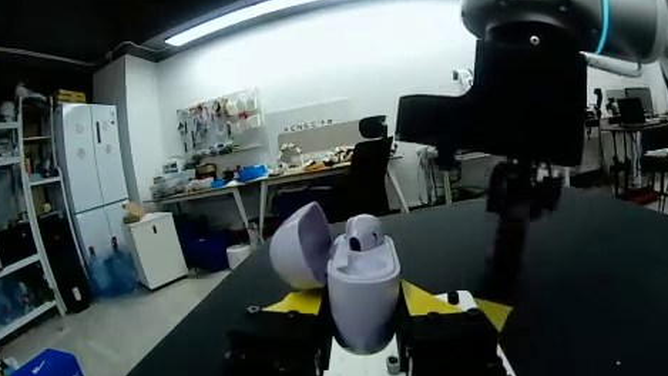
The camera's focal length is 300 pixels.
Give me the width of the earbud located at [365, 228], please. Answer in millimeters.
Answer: Maybe 13 millimeters.
